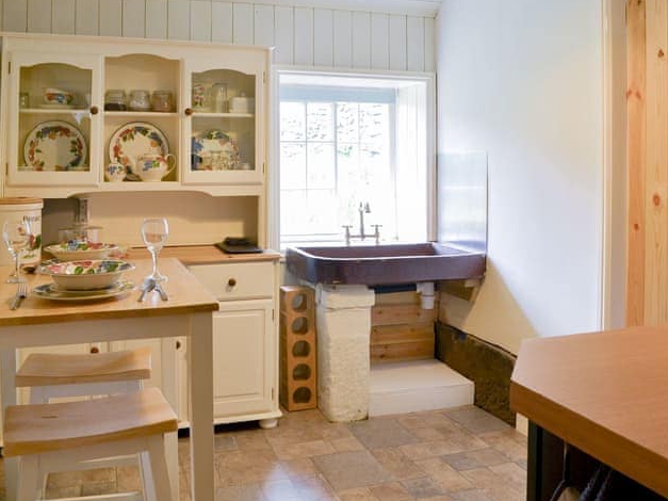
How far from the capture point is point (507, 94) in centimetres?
347

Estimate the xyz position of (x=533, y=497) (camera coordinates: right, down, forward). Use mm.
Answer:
(352, 436, 1236)

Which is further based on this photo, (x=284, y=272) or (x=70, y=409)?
(x=284, y=272)

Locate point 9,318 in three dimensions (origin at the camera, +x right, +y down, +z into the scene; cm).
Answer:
(-76, 16, 163)

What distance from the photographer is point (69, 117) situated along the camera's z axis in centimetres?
332

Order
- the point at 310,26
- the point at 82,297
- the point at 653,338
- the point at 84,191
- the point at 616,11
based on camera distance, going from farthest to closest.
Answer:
1. the point at 310,26
2. the point at 84,191
3. the point at 616,11
4. the point at 82,297
5. the point at 653,338

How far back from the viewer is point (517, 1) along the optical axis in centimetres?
336

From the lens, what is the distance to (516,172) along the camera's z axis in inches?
134

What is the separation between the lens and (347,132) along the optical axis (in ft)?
14.3

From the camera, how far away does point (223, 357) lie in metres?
3.37

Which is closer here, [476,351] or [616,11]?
[616,11]

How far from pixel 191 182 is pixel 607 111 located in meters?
1.94

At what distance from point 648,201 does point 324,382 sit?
179 centimetres

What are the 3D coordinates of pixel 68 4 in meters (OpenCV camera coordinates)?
(-1.35, -1.25, 3.54)

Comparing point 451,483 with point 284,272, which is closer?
point 451,483

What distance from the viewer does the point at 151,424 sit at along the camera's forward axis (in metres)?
1.68

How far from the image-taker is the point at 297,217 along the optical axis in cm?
428

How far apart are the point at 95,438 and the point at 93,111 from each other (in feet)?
6.83

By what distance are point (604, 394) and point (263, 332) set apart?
99.7 inches

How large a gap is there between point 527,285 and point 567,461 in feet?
7.39

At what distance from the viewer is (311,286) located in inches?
148

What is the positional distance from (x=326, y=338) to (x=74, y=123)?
1.62 m

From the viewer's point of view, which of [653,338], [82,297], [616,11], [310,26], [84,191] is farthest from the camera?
[310,26]
